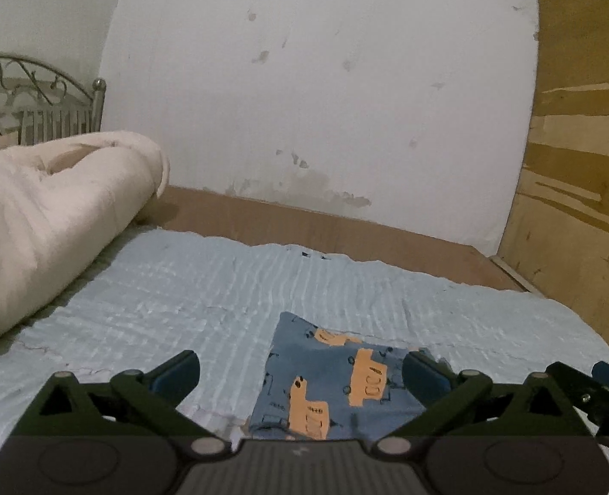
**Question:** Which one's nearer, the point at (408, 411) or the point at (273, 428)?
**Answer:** The point at (273, 428)

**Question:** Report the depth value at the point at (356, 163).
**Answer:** 1.454 meters

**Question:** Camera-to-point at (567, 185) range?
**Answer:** 0.967 meters

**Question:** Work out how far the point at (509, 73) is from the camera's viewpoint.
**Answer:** 1.214 meters

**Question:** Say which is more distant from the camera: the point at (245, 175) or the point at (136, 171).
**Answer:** The point at (245, 175)

